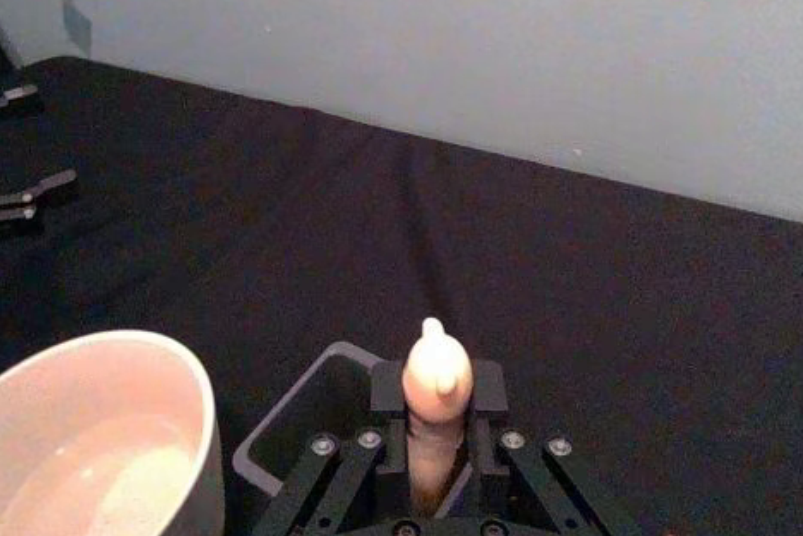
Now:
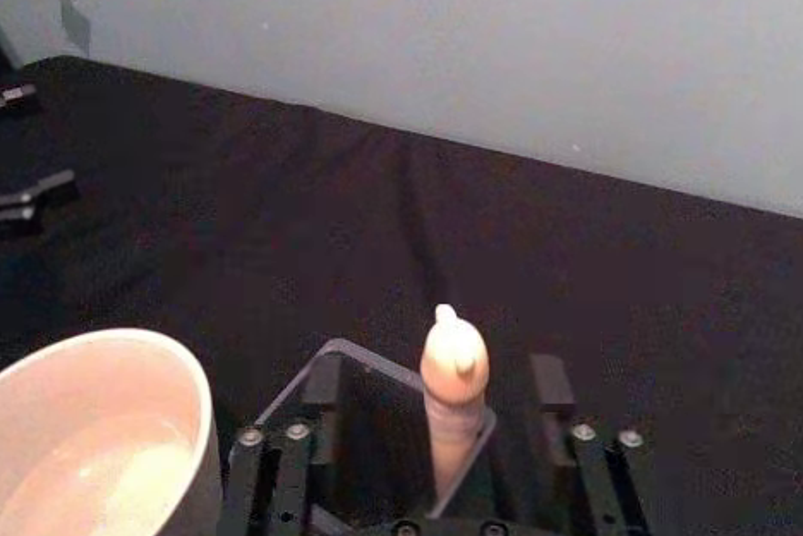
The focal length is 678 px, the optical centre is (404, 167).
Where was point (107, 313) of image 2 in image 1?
[110, 314]
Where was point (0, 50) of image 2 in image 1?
[2, 50]
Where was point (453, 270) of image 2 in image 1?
[455, 273]
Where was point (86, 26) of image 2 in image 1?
[87, 26]
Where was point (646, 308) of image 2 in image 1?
[647, 311]
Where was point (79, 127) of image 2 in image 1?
[81, 128]
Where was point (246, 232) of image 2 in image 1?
[248, 234]
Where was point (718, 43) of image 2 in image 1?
[720, 48]
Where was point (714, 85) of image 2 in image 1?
[716, 89]
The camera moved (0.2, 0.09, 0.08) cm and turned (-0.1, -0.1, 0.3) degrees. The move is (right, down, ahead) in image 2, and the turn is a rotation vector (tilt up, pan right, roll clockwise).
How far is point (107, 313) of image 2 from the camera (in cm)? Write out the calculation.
In image 1: (110, 314)
Lens distortion: small
Corrected for the turn = (110, 314) rotated by (0.1, 0.1, -0.3) degrees = (112, 314)
Disparity in x = 112 − 107 = 5 px, too small to triangulate
Depth by eye ≈ 43.8 cm
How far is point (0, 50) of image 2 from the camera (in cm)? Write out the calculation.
In image 1: (2, 50)
Lens distortion: small
Corrected for the turn = (2, 50) rotated by (0.1, 0.1, -0.3) degrees = (3, 51)
Disparity in x = 3 − 0 = 3 px, too small to triangulate
Depth by eye ≈ 94.5 cm
